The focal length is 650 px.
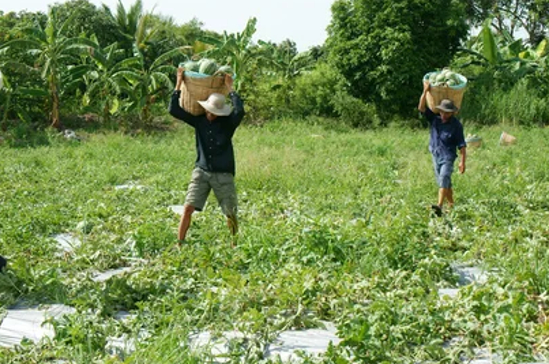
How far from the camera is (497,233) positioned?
20.6ft

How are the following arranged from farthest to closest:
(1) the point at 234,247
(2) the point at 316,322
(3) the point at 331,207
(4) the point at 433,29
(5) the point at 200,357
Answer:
(4) the point at 433,29 → (3) the point at 331,207 → (1) the point at 234,247 → (2) the point at 316,322 → (5) the point at 200,357

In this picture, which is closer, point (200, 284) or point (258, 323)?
point (258, 323)

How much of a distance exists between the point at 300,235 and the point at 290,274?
91 cm

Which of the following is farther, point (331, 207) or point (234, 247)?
point (331, 207)

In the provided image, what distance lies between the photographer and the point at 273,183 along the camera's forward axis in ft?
32.1

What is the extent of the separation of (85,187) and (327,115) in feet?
49.2

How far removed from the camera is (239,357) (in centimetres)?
349

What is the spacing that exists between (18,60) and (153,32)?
15.0ft

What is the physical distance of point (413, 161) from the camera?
38.8ft

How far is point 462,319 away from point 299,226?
93.0 inches

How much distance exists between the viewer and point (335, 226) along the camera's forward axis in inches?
246

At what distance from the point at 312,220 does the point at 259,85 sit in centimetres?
1810

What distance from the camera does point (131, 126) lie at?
21.3m

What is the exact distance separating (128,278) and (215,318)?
1044mm

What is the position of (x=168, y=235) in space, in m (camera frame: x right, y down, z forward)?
(-1.02, 0.51, 6.26)

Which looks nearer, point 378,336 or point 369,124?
point 378,336

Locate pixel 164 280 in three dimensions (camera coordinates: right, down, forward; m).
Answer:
(-0.86, 0.76, 5.06)

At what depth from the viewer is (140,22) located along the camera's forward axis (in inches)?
900

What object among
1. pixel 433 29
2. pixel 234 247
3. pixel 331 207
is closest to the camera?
pixel 234 247

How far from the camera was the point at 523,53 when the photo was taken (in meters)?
22.6

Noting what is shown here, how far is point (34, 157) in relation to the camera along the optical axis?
13.8m

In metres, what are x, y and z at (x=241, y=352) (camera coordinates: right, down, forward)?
(-0.18, 0.93, 3.56)
